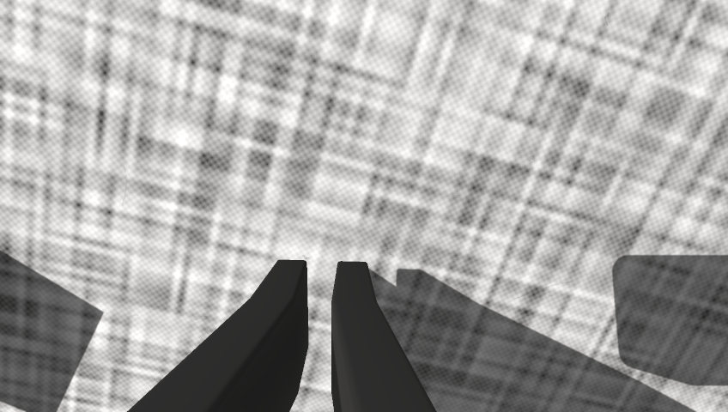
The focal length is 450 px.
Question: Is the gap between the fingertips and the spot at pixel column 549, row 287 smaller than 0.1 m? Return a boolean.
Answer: True

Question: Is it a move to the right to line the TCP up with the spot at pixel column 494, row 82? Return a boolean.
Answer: True

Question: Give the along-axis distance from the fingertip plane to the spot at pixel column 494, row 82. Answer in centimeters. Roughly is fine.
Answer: 2 cm.

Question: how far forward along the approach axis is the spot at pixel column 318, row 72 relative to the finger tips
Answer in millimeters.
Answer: 17 mm.

